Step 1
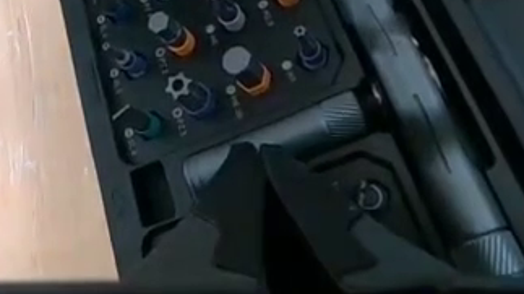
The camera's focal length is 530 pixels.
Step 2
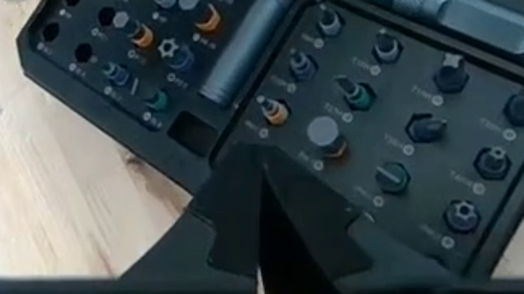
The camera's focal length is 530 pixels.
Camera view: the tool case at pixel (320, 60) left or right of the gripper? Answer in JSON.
{"answer": "right"}

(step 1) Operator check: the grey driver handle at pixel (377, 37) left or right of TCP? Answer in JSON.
{"answer": "right"}

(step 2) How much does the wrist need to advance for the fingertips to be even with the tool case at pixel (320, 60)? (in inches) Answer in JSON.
{"answer_in": 1.8}

